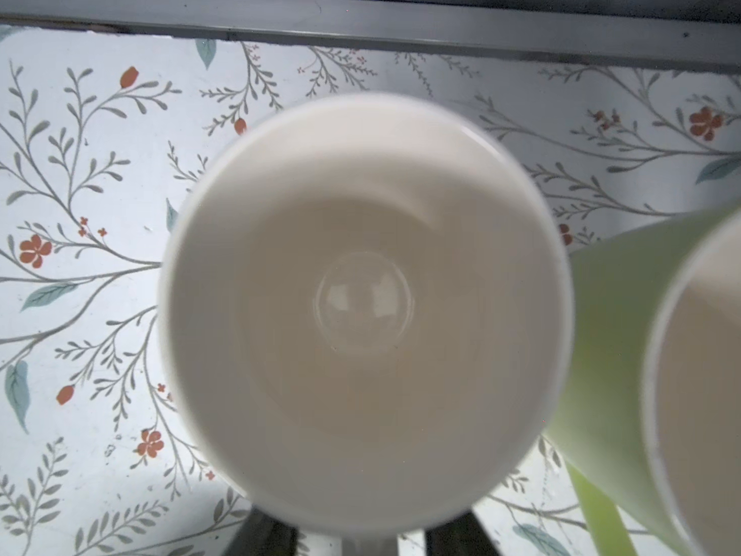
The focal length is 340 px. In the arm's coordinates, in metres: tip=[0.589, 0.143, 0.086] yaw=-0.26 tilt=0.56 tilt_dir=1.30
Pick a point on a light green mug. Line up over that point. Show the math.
Light green mug: pixel (618, 331)
Spot straight below the gripper: (366, 480)
Gap right in the image ≈ 0.053 m
Gap up in the image ≈ 0.040 m
Image right, in the arm's axes = (cos(yaw), sin(yaw)) = (cos(-0.26), sin(-0.26)) = (0.966, -0.257)
Image up, in the arm's axes = (-sin(yaw), cos(yaw)) = (0.257, 0.966)
Move = gap right * image right + gap up * image up = 0.053 * (0.966, -0.257) + 0.040 * (0.257, 0.966) = (0.061, 0.025) m
Goal = tip + move = (0.589, 0.143) + (0.061, 0.025) = (0.650, 0.168) m
Distance to move = sqrt(0.061^2 + 0.025^2) = 0.066 m
Lined up before moving (within 0.02 m)? 0.066 >= 0.02, so no
